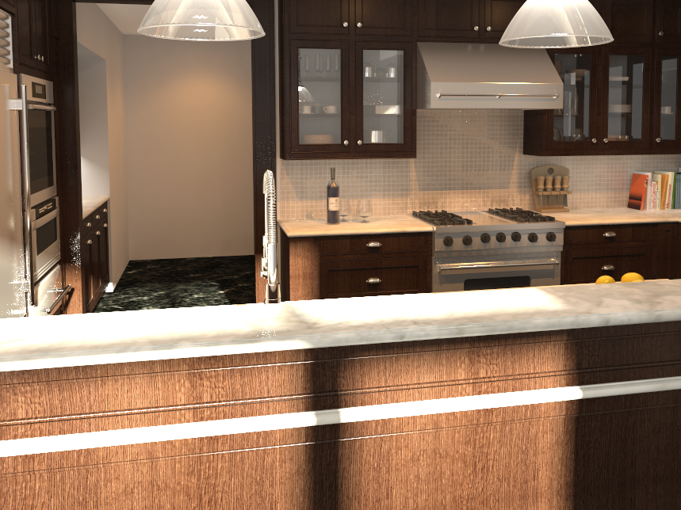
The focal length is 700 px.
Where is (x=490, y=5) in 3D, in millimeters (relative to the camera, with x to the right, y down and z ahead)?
(1032, -1716, 4633)

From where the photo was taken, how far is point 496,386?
177 centimetres

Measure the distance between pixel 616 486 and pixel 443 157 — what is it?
3.44m

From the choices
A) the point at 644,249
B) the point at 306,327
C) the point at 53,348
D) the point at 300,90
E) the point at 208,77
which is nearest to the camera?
the point at 53,348

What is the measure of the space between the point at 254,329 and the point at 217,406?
0.19 meters

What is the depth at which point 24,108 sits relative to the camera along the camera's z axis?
3486mm

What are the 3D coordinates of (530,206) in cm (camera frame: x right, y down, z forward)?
(145, -37, 528)

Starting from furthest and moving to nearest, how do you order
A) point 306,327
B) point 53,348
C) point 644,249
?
point 644,249, point 306,327, point 53,348

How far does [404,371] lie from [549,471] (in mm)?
487

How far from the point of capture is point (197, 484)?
5.50ft

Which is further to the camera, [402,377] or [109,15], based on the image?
[109,15]

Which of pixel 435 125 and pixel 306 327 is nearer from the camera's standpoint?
pixel 306 327

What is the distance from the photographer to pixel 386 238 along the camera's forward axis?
14.7 ft

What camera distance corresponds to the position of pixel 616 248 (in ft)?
15.8

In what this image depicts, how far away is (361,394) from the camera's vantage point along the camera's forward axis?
5.59 feet

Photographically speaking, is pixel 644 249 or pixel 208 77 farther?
pixel 208 77

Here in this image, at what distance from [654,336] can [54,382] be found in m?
1.46

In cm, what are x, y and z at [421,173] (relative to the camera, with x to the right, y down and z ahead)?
(59, -60, 507)

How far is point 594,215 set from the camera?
5.01 meters

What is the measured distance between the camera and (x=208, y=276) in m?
7.35

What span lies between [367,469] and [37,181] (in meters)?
2.93

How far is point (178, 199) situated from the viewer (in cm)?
823

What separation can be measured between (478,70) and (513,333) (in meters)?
3.13
